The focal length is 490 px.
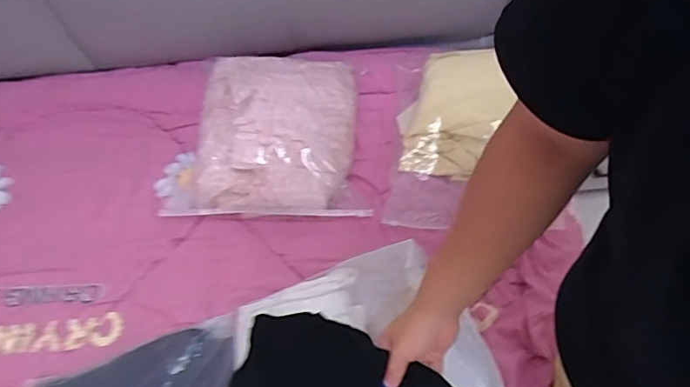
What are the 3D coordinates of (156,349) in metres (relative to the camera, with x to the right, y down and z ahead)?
(-0.267, 0.221, 0.707)

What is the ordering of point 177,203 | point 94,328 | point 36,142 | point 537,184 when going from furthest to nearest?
point 36,142
point 177,203
point 94,328
point 537,184

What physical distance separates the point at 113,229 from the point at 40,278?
13.4 cm

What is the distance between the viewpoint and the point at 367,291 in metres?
0.703

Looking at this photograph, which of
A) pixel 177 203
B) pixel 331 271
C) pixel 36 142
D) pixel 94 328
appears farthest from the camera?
pixel 36 142

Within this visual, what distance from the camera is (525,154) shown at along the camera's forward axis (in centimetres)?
39.6

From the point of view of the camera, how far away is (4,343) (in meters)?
0.796

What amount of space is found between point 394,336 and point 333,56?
0.678 metres

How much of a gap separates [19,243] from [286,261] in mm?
463

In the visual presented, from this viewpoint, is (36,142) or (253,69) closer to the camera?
(253,69)

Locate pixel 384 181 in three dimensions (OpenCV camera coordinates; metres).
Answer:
(0.069, -0.021, 0.858)

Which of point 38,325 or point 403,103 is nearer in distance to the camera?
point 38,325

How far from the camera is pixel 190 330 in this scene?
28.10 inches

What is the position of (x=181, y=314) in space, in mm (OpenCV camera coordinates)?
(-256, 190, 781)

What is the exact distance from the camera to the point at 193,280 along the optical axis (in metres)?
0.809

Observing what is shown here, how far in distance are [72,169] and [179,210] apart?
0.276 m

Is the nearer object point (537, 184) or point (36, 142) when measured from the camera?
point (537, 184)

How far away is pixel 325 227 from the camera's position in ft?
2.704

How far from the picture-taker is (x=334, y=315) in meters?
0.686

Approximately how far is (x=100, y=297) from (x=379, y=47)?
27.05 inches

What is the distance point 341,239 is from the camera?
81.1cm

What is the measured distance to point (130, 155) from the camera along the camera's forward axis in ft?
3.087

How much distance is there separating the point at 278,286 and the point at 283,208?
0.413 feet
